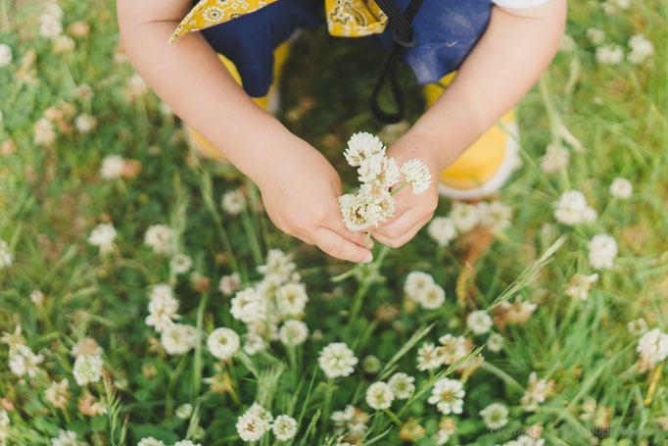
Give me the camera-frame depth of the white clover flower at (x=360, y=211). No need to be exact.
approx. 46 centimeters

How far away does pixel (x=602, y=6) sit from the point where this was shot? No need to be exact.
approx. 78 centimeters

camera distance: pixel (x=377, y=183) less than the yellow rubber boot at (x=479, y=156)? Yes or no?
yes

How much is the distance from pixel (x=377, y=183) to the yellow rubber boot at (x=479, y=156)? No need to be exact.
approx. 27 centimeters

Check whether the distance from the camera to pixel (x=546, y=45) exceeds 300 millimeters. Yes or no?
yes

